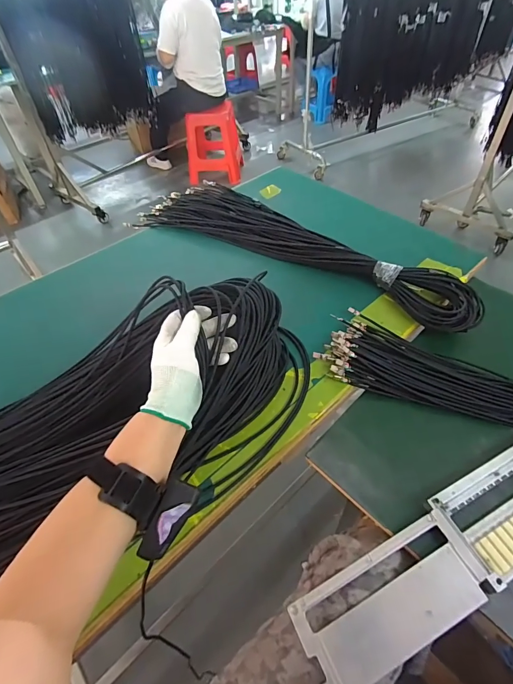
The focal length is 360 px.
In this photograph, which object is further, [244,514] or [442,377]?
[244,514]

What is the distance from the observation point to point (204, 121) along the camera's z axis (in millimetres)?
2397

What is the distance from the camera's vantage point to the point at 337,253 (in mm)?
691

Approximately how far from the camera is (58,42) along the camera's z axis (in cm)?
183.6

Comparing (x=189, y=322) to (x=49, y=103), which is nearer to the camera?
(x=189, y=322)

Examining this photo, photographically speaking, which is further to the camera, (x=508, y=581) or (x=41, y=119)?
(x=41, y=119)

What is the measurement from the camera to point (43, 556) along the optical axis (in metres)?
0.303

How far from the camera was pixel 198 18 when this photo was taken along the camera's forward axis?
2014 millimetres

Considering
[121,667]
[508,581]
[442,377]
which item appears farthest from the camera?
[121,667]

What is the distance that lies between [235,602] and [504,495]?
86.3cm

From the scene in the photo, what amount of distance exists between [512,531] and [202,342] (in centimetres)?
41.9

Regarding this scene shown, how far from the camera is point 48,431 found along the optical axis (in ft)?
1.551

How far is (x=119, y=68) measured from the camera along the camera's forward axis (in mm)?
2055

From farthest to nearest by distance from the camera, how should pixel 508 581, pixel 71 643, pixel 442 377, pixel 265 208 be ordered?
pixel 265 208
pixel 442 377
pixel 508 581
pixel 71 643

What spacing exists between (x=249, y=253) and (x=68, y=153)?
6.804ft

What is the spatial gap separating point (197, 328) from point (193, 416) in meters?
0.101

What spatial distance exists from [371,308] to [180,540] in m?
0.463

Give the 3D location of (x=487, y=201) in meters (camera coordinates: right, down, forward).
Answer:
(1.207, -0.738, 1.825)

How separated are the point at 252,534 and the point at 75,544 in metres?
0.872

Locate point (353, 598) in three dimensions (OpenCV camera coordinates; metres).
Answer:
(0.104, 0.271, 0.397)

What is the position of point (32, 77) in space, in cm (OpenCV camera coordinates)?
(-115.8, -137.7, 185.4)

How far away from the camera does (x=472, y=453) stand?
19.11 inches

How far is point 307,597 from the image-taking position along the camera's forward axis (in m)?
0.405
